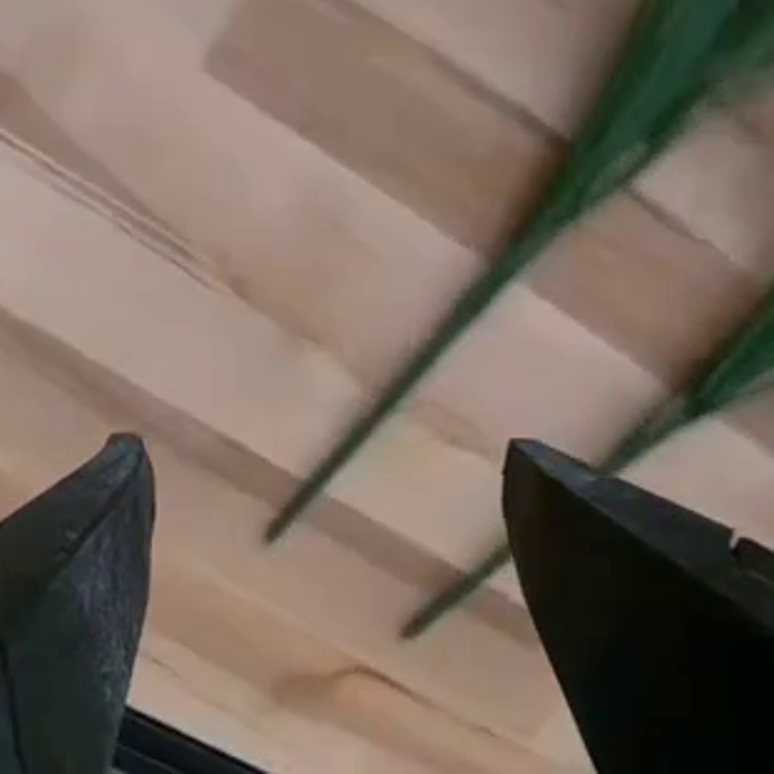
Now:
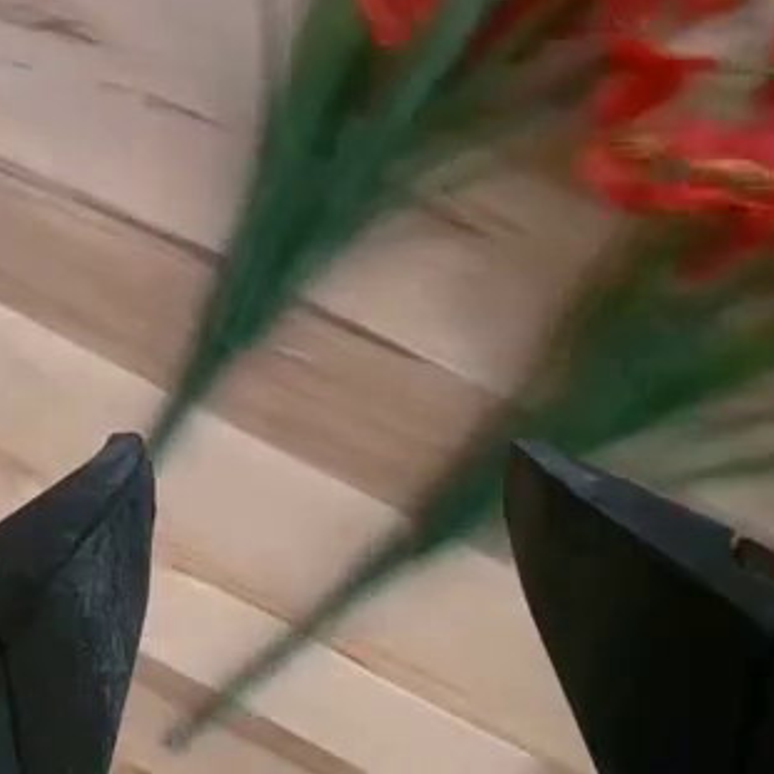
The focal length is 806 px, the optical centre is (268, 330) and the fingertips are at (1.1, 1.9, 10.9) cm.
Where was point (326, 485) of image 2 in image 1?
[608, 357]
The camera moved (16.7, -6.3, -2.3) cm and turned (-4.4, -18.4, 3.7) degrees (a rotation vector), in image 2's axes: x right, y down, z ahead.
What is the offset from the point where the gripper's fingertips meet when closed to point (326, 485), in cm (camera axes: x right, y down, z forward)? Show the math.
Match in image 1: (608, 357)
Lens distortion: small
Without the rotation = (608, 357) rotated by (4.4, 18.4, -3.7) degrees = (975, 257)
Disparity in x = 975 - 326 = 649 px
Pixels from centre = 975 - 268 = 707 px
Depth = (focal length * move right - pixels from centre * move ahead) / disparity = (806 * 16.7 - 707 * (-2.3)) / 649 = (13460.2 - (-1626.1)) / 649 = 15086.3 / 649 = 23.2 cm
Right of the camera = (x - centre x) * depth / focal length = (326 - 268) * 23.2 / 806 = 1.7 cm
Down from the camera = (y - centre y) * depth / focal length = (485 - 330) * 23.2 / 806 = 4.5 cm
From the fingertips = (right, down, depth) - fingertips = (1.7, 4.5, 23.2) - (1.1, 1.9, 10.9) = (0.6, 2.6, 12.3) cm
Would closing now pinch that exact spot? no
